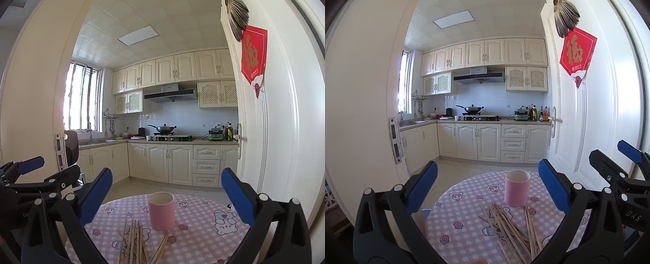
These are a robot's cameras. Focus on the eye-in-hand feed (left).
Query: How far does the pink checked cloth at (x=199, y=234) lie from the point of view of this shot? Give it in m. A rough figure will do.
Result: roughly 0.30 m
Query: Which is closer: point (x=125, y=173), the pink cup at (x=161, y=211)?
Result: the pink cup at (x=161, y=211)
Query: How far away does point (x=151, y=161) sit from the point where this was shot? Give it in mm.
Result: roughly 2228 mm
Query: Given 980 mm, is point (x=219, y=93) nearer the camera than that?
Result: nope
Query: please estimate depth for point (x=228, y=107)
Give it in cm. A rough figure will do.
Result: roughly 200 cm
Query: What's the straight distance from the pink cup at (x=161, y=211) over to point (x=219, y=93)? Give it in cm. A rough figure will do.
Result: roughly 205 cm
